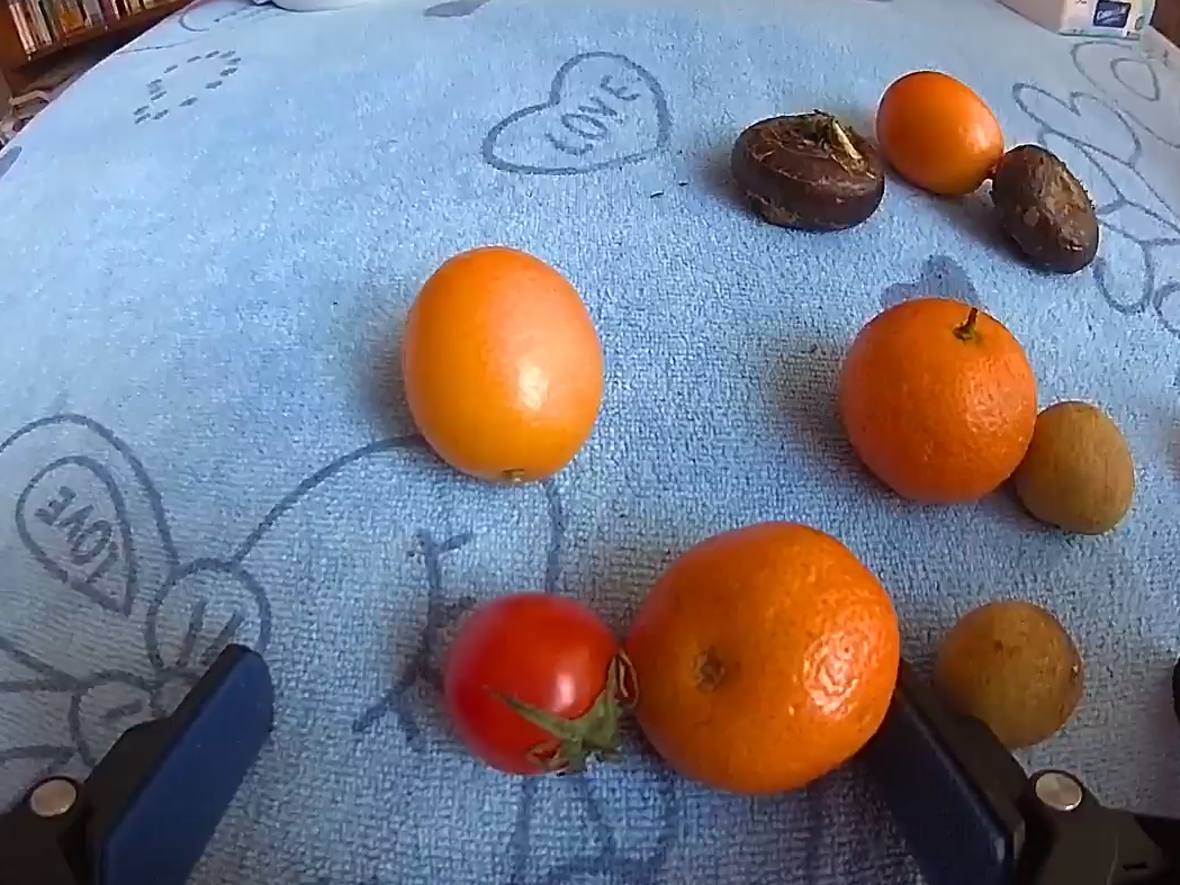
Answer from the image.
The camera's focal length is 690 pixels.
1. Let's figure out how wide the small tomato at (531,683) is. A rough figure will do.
Probably around 0.03 m.
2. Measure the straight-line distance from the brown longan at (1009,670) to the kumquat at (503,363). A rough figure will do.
I get 0.09 m.
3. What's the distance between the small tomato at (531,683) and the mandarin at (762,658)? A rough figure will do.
Just about 0.03 m.
